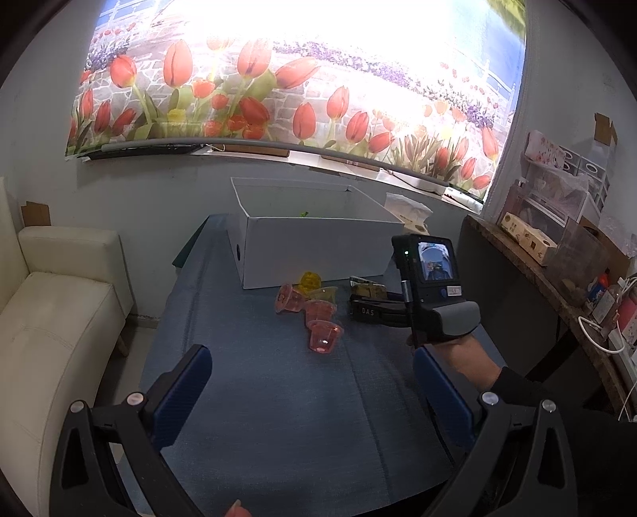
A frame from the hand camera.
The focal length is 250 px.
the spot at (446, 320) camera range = 21 cm
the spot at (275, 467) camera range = 18 cm
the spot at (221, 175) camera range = 61 cm
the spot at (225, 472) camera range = 16 cm
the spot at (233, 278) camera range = 39 cm
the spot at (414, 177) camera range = 76 cm
